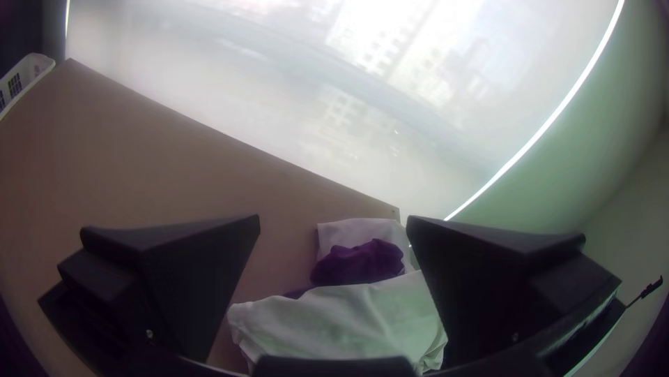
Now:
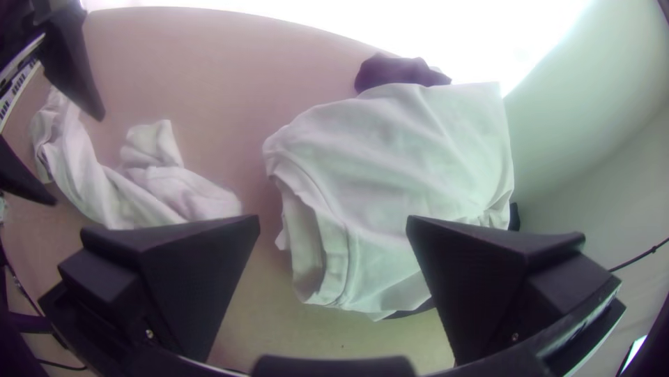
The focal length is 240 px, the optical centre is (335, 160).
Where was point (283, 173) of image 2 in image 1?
[248, 350]
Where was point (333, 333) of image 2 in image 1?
out of view
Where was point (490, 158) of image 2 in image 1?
[425, 332]
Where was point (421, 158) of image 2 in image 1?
[361, 351]
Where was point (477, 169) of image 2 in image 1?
[410, 346]
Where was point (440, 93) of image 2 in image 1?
[386, 291]
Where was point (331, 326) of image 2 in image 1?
out of view
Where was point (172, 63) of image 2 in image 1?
[136, 184]
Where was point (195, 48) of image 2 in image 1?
[158, 169]
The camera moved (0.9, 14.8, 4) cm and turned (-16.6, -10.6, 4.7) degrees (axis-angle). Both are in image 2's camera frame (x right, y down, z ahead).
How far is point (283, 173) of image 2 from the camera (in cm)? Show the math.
Same point in image 1: (248, 350)
Lens distortion: too large to triangulate
Depth by eye ≈ 23.3 cm
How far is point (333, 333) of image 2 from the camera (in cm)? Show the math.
Same point in image 1: out of view, so can't triangulate
Depth by eye ≈ 22.7 cm
